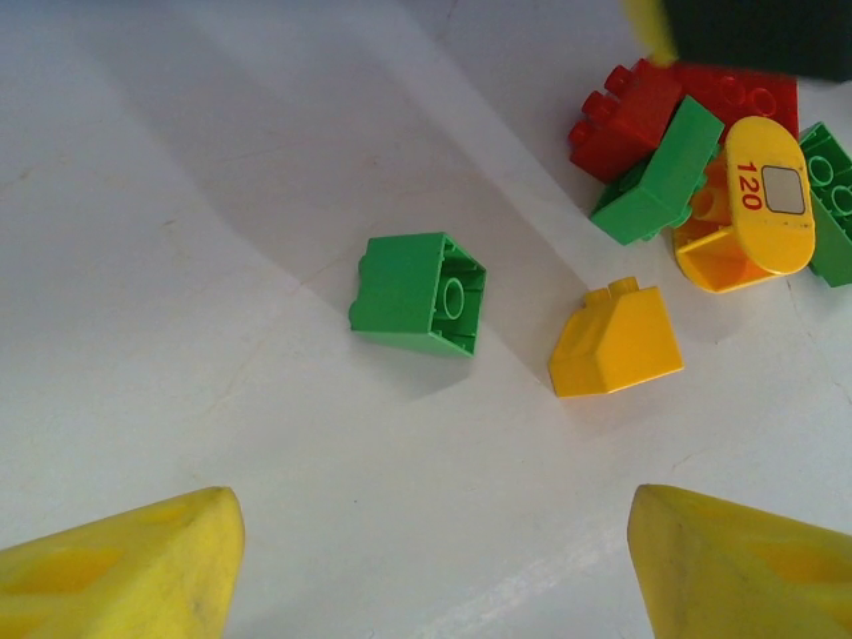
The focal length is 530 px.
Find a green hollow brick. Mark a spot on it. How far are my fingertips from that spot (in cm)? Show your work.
Where the fingertips would meet: at (435, 513), depth ~ 9.4 cm
Green hollow brick: at (417, 293), depth ~ 15.4 cm
Forward = object depth - fingertip depth = 15.4 - 9.4 = 6.0 cm
Right of the fingertips ~ -0.4 cm
Down from the fingertips ~ -4.2 cm
Straight-line distance = sqrt(forward**2 + right**2 + down**2) = sqrt(6.0**2 + (-0.4)**2 + (-4.2)**2) = 7.3 cm
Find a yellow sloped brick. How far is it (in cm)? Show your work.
Position in the image: (615, 342)
Edge pixels: (550, 358), (670, 318)
Span in the image = sqrt((670 - 550)**2 + (358 - 318)**2) = 126 px
Real span ~ 4.2 cm
Distance = focal length * real span / span in the image = 530 * 4.2 / 126 = 17.7 cm
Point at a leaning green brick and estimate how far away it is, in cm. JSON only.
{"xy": [659, 173], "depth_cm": 18.3}
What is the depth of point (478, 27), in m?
0.212
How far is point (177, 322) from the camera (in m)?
0.160
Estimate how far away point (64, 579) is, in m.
0.071
